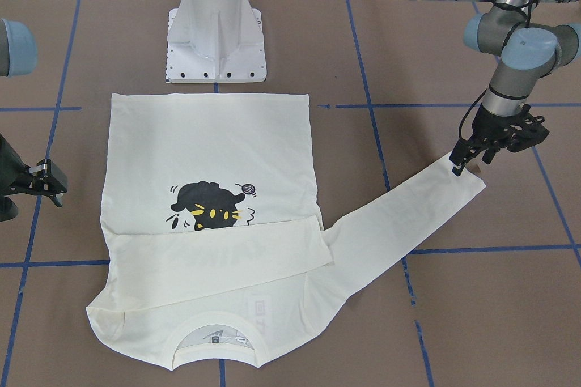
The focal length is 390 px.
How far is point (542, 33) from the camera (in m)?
0.701
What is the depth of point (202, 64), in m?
1.037
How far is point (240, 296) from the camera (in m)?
0.802
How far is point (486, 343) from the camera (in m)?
0.782
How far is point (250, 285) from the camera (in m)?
0.807
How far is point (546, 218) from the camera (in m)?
0.916
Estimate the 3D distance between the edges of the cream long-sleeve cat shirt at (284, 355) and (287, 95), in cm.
63.5
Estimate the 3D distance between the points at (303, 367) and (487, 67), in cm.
97.6
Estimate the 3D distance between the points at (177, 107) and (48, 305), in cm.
54.1
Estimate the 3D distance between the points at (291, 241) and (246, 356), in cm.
25.4
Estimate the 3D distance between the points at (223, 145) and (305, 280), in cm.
37.7
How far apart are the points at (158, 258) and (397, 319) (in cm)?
50.7
